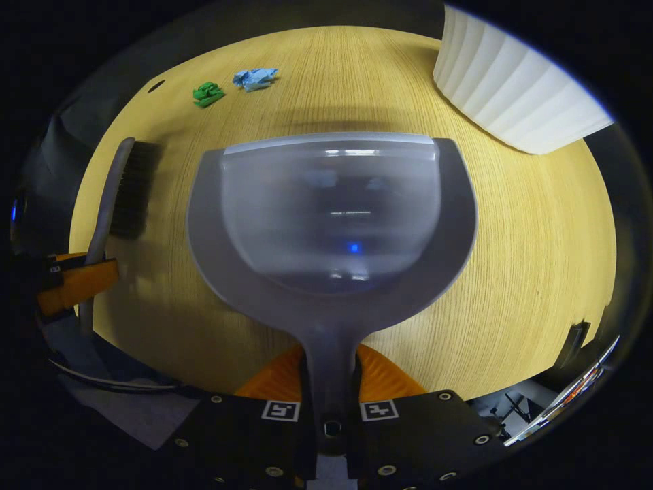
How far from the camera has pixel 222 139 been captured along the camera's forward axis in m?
0.173

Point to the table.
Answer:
(536,258)

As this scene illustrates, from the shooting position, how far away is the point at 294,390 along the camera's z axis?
0.069 metres

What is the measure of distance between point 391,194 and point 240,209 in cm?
12.0

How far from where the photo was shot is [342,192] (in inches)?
5.98

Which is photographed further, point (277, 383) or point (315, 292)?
point (315, 292)

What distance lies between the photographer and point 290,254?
15.1 cm

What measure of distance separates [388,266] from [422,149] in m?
0.119

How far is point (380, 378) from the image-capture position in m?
0.079

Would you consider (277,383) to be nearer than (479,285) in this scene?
Yes

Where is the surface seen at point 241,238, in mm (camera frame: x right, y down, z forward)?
(-67, -7, 153)

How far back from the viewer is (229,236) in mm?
152

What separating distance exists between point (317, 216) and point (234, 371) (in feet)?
0.619

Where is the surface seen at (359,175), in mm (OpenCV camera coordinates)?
(25, -62, 151)

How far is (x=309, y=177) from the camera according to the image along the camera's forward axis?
0.502 ft

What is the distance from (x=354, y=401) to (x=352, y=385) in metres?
0.015

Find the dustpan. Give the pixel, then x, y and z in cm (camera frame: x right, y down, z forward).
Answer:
(332, 218), at (0.4, -2.3, 15.2)

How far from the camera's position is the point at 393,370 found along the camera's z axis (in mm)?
85
